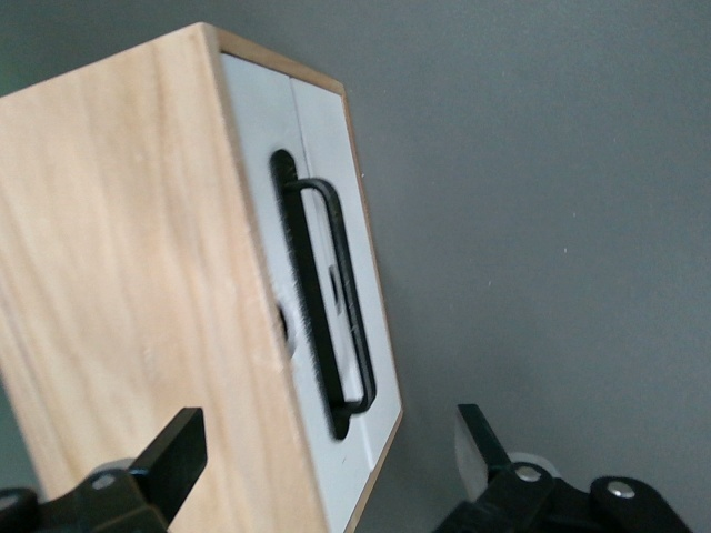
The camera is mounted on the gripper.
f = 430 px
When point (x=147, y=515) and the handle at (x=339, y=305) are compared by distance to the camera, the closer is point (x=147, y=515).
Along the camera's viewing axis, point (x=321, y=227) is two hundred eighty-six millimetres out.
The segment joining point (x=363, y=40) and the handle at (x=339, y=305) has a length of two hundred sixty-one millimetres.
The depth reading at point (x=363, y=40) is three hundred ninety-nine millimetres.
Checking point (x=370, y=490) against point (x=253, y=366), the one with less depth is point (x=253, y=366).
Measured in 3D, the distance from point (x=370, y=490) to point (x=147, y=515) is three hundred eight millimetres.
